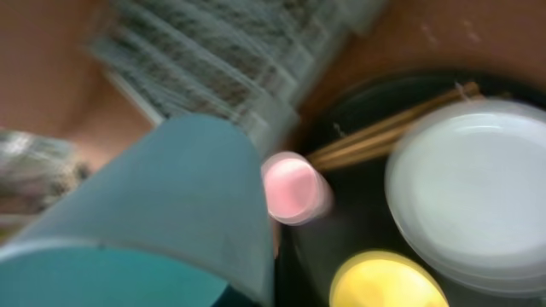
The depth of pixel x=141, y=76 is 622 millimetres.
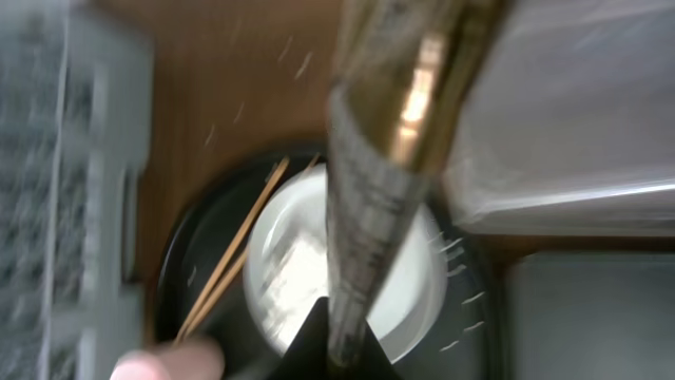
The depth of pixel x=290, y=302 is 347 millimetres.
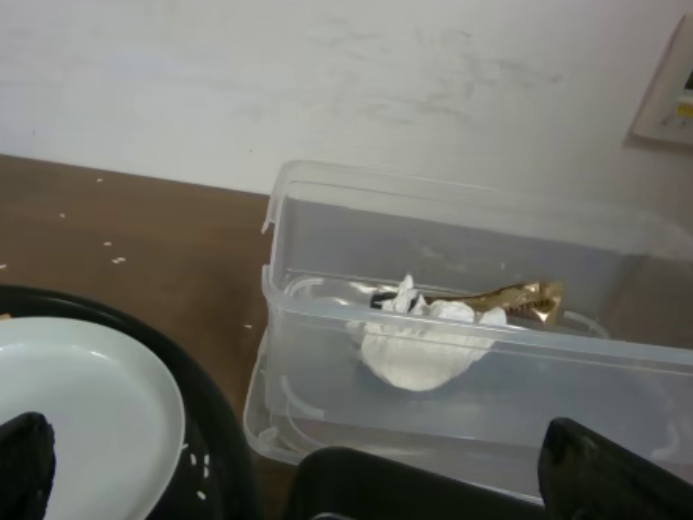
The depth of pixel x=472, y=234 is 449 millimetres.
